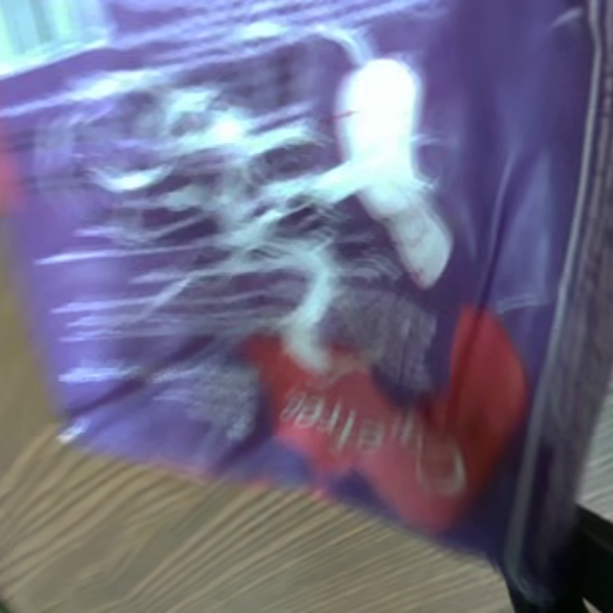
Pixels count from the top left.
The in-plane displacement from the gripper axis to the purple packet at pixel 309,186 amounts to 2.2 cm right and 3.9 cm up.
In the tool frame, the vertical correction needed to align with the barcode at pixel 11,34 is 7.6 cm up.
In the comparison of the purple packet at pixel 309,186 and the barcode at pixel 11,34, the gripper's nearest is the purple packet.
